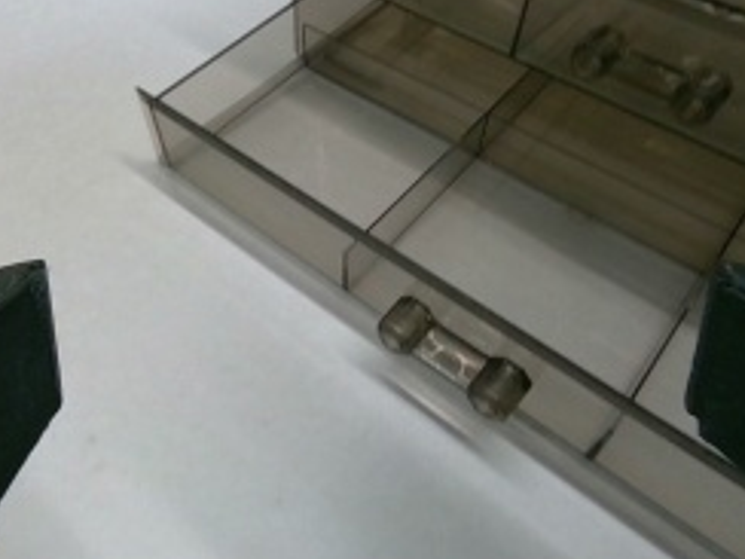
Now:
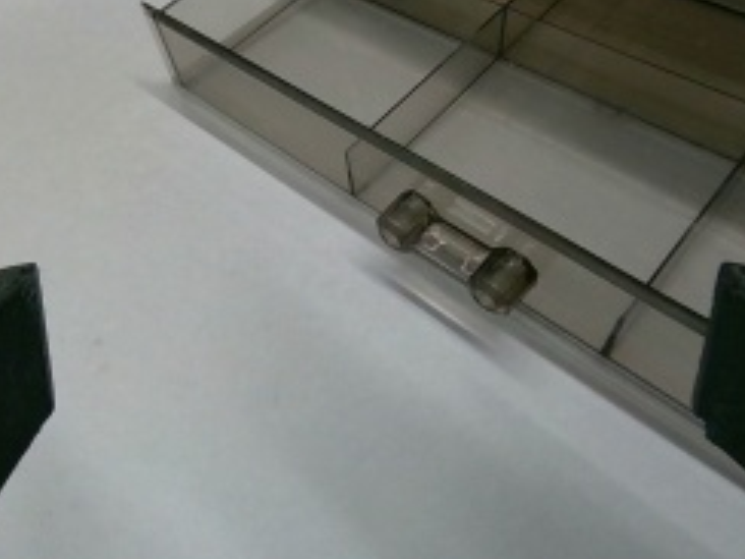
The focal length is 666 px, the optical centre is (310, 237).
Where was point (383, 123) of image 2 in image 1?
[378, 225]
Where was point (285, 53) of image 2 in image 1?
[270, 138]
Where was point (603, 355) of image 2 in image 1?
[589, 459]
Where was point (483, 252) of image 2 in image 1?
[481, 360]
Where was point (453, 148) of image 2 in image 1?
[437, 244]
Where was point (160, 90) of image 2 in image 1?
[145, 169]
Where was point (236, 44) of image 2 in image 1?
[222, 127]
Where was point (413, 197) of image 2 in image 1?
[412, 303]
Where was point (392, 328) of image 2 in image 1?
[388, 427]
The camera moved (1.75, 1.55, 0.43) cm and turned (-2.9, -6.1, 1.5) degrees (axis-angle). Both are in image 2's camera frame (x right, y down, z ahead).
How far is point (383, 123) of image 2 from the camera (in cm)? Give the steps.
Same point in image 1: (378, 225)
Lens distortion: small
Without the rotation = (378, 225) rotated by (2.9, 6.1, -1.5) degrees = (450, 188)
Parallax in x = 450 - 383 = 67 px
Pixels from centre = 450 - 310 = 140 px
Depth = (focal length * move right - pixels from centre * move ahead) / parallax = (666 * 1.75 - 140 * 0.43) / 67 = (1165.5 - 60.2) / 67 = 1105.3 / 67 = 16.5 cm
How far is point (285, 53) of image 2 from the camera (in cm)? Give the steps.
Same point in image 1: (270, 138)
Lens distortion: small
Without the rotation = (270, 138) rotated by (2.9, 6.1, -1.5) degrees = (338, 103)
Parallax in x = 338 - 285 = 53 px
Pixels from centre = 338 - 310 = 28 px
Depth = (focal length * move right - pixels from centre * move ahead) / parallax = (666 * 1.75 - 28 * 0.43) / 53 = (1165.5 - 12.04) / 53 = 1153.46 / 53 = 21.8 cm
